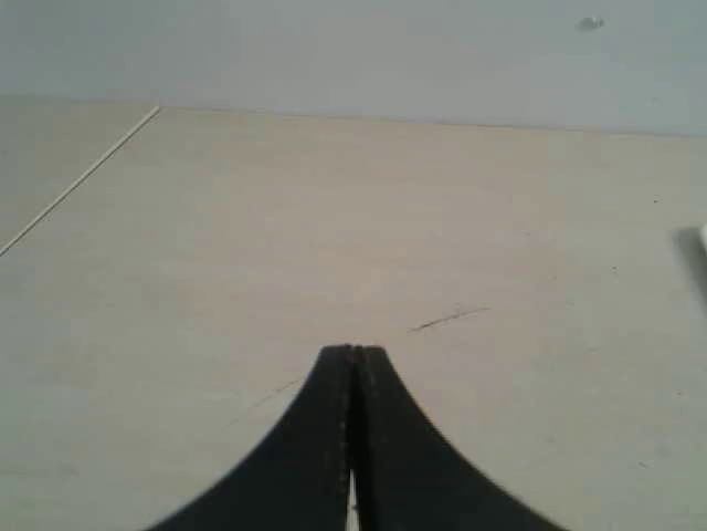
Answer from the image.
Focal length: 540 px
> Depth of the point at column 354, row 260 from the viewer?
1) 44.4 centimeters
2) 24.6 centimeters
1
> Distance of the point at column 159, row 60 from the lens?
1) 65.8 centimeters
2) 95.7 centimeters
1
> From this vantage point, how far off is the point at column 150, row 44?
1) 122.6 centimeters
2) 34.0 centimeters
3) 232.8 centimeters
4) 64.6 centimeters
4
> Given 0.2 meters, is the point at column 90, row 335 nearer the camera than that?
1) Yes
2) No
2
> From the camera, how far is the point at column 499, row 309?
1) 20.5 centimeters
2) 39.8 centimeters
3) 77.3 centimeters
2
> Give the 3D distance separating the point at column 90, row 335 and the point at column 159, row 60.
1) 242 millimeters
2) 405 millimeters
2
